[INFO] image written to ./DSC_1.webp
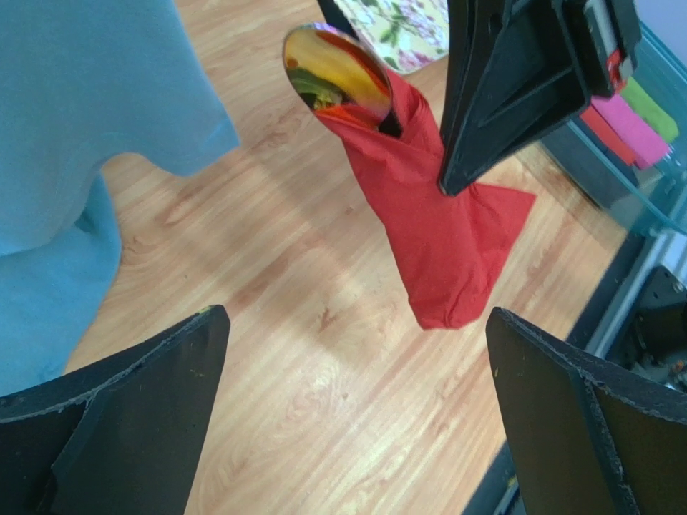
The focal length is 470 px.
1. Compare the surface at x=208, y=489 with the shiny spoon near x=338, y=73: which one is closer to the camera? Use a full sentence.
The nearer to the camera, of the surface at x=208, y=489 and the shiny spoon near x=338, y=73, is the shiny spoon near x=338, y=73.
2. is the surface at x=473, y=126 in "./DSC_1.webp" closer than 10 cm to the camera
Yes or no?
No.
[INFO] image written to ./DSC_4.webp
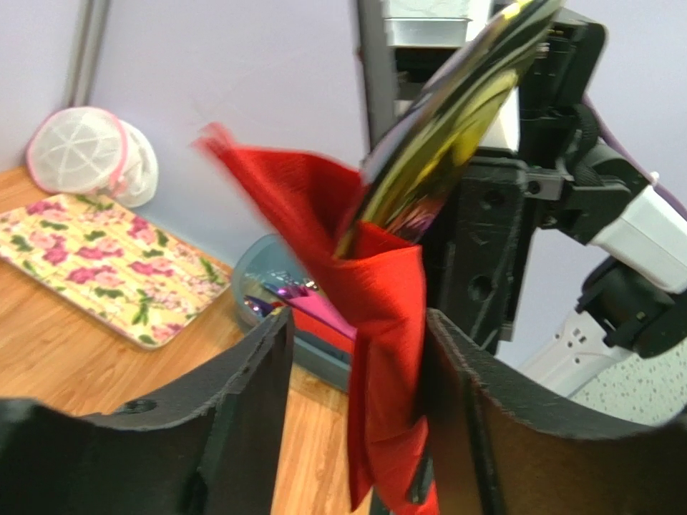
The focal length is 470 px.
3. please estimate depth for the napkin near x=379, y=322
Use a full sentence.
The napkin near x=379, y=322 lies at roughly 11.7 cm from the camera.
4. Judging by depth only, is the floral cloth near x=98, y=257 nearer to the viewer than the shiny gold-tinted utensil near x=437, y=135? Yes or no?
No.
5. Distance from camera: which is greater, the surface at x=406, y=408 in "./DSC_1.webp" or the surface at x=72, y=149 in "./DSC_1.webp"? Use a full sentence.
Between the surface at x=406, y=408 in "./DSC_1.webp" and the surface at x=72, y=149 in "./DSC_1.webp", the one lying at greater depth is the surface at x=406, y=408 in "./DSC_1.webp".
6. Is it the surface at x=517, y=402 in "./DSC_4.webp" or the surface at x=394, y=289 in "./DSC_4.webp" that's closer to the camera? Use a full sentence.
For the surface at x=517, y=402 in "./DSC_4.webp" versus the surface at x=394, y=289 in "./DSC_4.webp", closer to the camera is the surface at x=517, y=402 in "./DSC_4.webp".
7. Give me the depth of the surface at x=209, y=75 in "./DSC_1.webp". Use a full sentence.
The camera depth at the surface at x=209, y=75 in "./DSC_1.webp" is 46.0 cm.
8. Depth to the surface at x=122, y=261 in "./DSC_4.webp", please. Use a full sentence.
The z-distance from the camera to the surface at x=122, y=261 in "./DSC_4.webp" is 70.7 cm.
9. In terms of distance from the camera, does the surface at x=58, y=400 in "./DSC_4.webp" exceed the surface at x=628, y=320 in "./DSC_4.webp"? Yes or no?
Yes.
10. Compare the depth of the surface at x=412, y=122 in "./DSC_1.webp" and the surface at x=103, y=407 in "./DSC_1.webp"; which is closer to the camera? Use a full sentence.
Of the surface at x=412, y=122 in "./DSC_1.webp" and the surface at x=103, y=407 in "./DSC_1.webp", the lower depth value goes to the surface at x=103, y=407 in "./DSC_1.webp".
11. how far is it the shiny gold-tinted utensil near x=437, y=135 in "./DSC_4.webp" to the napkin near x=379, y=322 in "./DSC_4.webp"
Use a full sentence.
The straight-line distance between the shiny gold-tinted utensil near x=437, y=135 in "./DSC_4.webp" and the napkin near x=379, y=322 in "./DSC_4.webp" is 5.1 cm.
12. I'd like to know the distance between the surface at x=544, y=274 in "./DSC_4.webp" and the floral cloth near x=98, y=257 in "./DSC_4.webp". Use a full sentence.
distance from the surface at x=544, y=274 in "./DSC_4.webp" to the floral cloth near x=98, y=257 in "./DSC_4.webp" is roughly 72.6 cm
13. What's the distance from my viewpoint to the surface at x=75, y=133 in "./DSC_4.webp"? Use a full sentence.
The photo places the surface at x=75, y=133 in "./DSC_4.webp" at a depth of 75.3 cm.
